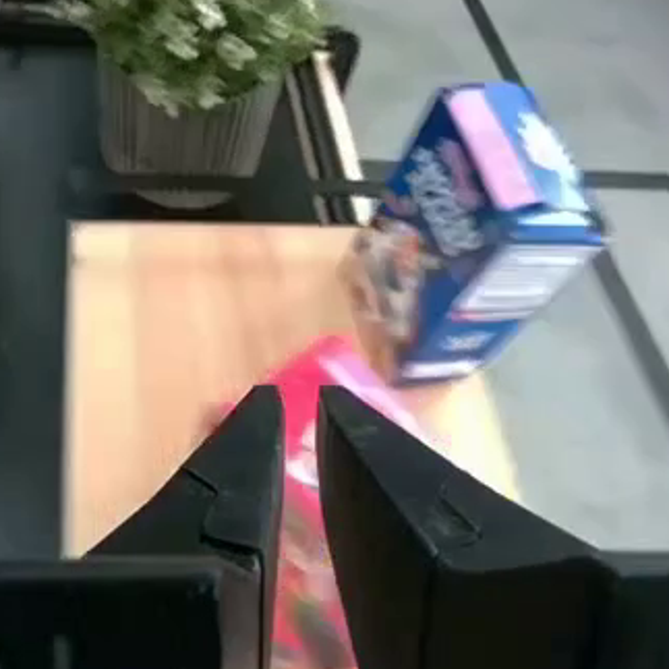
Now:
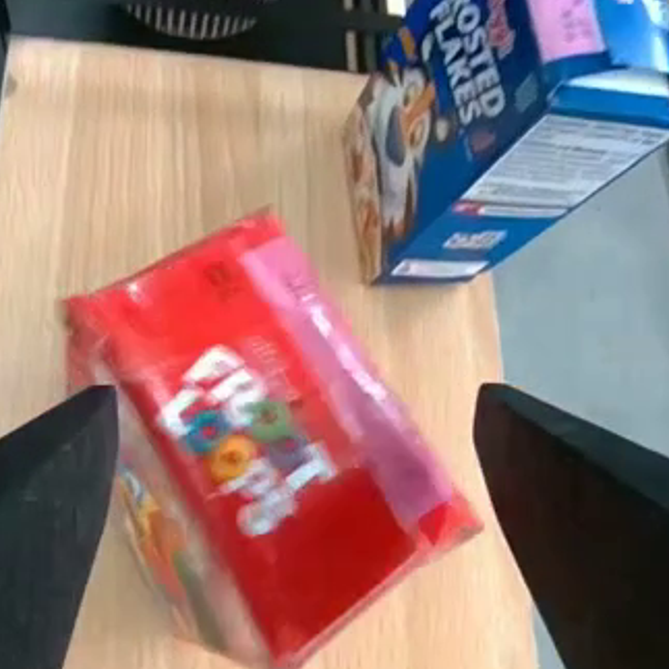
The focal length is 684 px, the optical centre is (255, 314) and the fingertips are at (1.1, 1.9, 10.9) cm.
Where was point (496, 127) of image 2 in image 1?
[475, 256]
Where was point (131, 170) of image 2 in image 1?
[184, 321]
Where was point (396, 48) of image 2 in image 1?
[385, 208]
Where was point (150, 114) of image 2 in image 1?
[191, 274]
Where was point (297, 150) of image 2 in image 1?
[307, 290]
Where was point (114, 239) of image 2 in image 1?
[180, 376]
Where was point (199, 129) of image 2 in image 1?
[231, 282]
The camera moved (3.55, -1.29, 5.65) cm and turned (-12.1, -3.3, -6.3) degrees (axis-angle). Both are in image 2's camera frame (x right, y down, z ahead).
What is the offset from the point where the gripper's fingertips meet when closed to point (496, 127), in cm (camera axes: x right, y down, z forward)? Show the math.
Match in image 1: (475, 256)
Lens distortion: small
Without the rotation = (475, 256) rotated by (12.1, 3.3, 6.3) degrees = (542, 132)
Shift in x = 542 - 496 = 46 px
Pixels from centre = 542 - 255 = 287 px
Depth = (focal length * move right - pixels from centre * move ahead) / shift = (684 * 3.55 - 287 * 5.65) / 46 = (2428.2 - 1621.55) / 46 = 806.65 / 46 = 17.5 cm
Right of the camera = (x - centre x) * depth / focal length = (496 - 255) * 17.5 / 684 = 6.2 cm
Down from the camera = (y - centre y) * depth / focal length = (127 - 314) * 17.5 / 684 = -4.8 cm
From the fingertips = (right, down, depth) - fingertips = (6.2, -4.8, 17.5) - (1.1, 1.9, 10.9) = (5.1, -6.7, 6.6) cm
Would closing now pinch that exact spot? no
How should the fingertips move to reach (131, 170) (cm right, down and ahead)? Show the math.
Match in image 1: (184, 321)
Lens distortion: small
Without the rotation = (184, 321) rotated by (12.1, 3.3, 6.3) degrees = (230, 169)
Shift in x = 230 - 131 = 99 px
Pixels from centre = 230 - 255 = -25 px
Depth = (focal length * move right - pixels from centre * move ahead) / shift = (684 * 3.55 - (-25) * 5.65) / 99 = (2428.2 - (-141.25)) / 99 = 2569.45 / 99 = 26.0 cm
Right of the camera = (x - centre x) * depth / focal length = (131 - 255) * 26.0 / 684 = -4.7 cm
Down from the camera = (y - centre y) * depth / focal length = (170 - 314) * 26.0 / 684 = -5.5 cm
From the fingertips = (right, down, depth) - fingertips = (-4.7, -5.5, 26.0) - (1.1, 1.9, 10.9) = (-5.8, -7.4, 15.1) cm
Would closing now pinch that exact spot? no
